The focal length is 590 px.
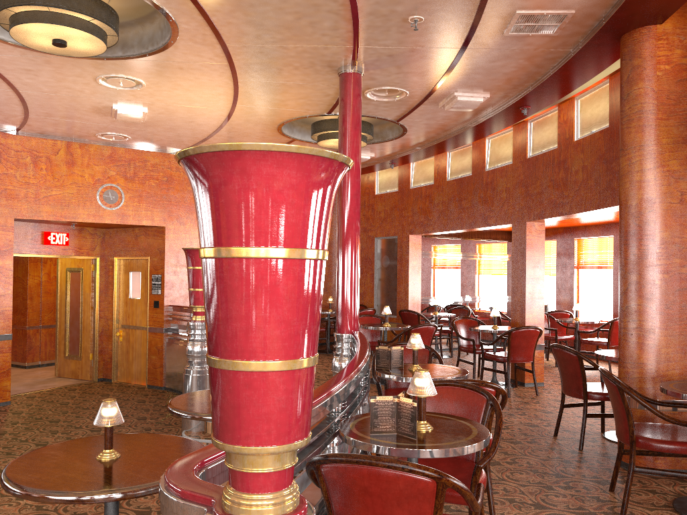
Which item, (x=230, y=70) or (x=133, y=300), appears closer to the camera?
(x=230, y=70)

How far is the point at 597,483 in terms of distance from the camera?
13.0 ft

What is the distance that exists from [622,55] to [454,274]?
22.0 ft

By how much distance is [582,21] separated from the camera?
426 centimetres

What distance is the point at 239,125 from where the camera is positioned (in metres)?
7.42

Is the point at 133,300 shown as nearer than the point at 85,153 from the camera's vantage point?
No

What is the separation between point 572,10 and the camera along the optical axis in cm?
408

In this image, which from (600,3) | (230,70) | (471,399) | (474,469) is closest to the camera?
(474,469)

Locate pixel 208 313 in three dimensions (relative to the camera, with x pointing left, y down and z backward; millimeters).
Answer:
(283, 100, -1244)

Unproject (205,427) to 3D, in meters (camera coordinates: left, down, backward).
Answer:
(1.41, 1.66, -6.09)

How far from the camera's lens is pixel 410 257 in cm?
1015

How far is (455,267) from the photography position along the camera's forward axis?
10.9 meters

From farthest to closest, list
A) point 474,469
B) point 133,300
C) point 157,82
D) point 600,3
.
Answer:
1. point 133,300
2. point 157,82
3. point 600,3
4. point 474,469

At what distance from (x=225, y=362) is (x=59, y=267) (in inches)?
384

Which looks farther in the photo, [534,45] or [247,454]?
[534,45]

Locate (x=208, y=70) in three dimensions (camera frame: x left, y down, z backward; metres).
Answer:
(1.23, -1.77, -5.41)

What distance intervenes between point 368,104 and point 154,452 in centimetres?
468

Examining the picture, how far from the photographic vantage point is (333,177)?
4.09ft

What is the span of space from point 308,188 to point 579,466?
12.9ft

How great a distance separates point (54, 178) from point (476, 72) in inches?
231

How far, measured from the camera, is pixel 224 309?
1203 mm

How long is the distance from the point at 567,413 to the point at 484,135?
3547 mm

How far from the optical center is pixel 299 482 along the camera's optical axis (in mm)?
2297
